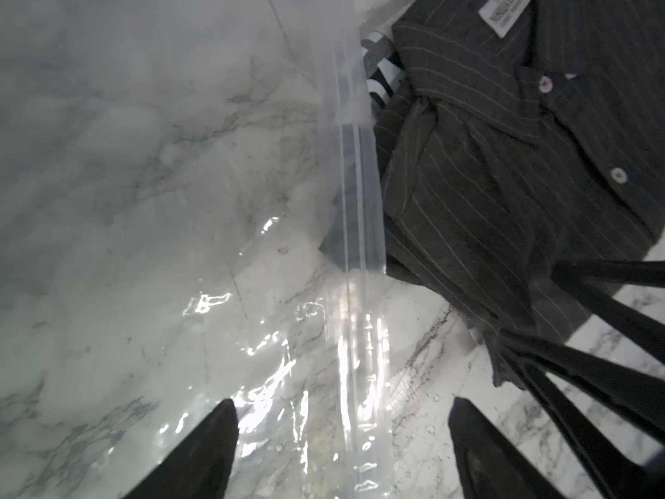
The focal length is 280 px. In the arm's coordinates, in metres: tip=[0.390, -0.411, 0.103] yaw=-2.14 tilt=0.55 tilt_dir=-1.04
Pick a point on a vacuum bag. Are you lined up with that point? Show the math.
Vacuum bag: pixel (278, 346)
Spot straight below the gripper: (303, 339)
Gap right in the picture ≈ -0.016 m
Gap up in the picture ≈ -0.003 m
Picture right, in the arm's axes = (cos(yaw), sin(yaw)) = (cos(-2.14), sin(-2.14)) = (-0.539, -0.842)
Picture up, in the arm's axes = (-sin(yaw), cos(yaw)) = (0.842, -0.539)
Move = gap right × picture right + gap up × picture up = -0.016 × (-0.539, -0.842) + (-0.003) × (0.842, -0.539) = (0.006, 0.015) m
New position = tip + move = (0.390, -0.411) + (0.006, 0.015) = (0.396, -0.396) m
Distance to move = √(0.006² + 0.015²) = 0.016 m
Lined up (within 0.02 m)? 0.016 < 0.02, so yes
